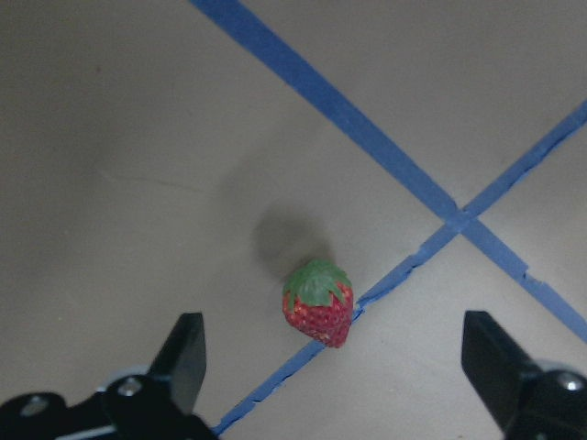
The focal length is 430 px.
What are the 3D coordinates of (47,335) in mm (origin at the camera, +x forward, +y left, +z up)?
(193, 115, -53)

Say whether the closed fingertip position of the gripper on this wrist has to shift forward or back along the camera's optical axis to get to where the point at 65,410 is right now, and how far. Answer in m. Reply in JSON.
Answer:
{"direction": "back", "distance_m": 0.062}

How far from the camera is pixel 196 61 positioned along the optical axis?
14.2 cm

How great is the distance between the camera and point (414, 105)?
0.162m

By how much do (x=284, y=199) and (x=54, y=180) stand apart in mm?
86

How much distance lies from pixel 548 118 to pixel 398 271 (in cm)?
9.1

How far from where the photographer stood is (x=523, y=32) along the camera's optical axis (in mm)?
155

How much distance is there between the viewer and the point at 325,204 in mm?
179

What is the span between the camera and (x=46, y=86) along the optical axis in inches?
5.47

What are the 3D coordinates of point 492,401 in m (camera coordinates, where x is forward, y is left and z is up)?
(0.120, -0.054, -0.052)

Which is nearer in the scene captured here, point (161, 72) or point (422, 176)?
point (161, 72)

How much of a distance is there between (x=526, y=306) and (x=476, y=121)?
0.120 meters

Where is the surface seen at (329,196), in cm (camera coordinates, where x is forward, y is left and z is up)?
(17.7, -1.2, 0.9)

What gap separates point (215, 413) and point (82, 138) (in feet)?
0.551

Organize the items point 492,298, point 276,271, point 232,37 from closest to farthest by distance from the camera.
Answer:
point 232,37
point 276,271
point 492,298

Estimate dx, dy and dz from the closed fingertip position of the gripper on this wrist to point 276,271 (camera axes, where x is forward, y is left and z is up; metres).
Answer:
(0.035, 0.022, 0.015)

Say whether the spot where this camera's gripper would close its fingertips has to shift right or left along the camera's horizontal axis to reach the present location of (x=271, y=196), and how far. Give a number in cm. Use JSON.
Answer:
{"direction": "left", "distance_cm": 2.3}

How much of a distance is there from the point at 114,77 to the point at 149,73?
12 mm

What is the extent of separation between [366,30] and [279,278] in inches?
4.30

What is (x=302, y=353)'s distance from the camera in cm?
22.6

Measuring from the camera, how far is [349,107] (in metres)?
0.158

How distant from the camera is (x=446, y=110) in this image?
16.6cm

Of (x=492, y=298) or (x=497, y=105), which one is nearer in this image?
(x=497, y=105)

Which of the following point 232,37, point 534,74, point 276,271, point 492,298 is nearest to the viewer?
point 232,37

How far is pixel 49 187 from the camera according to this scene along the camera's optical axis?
6.17 inches

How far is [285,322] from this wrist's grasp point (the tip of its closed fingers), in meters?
0.057
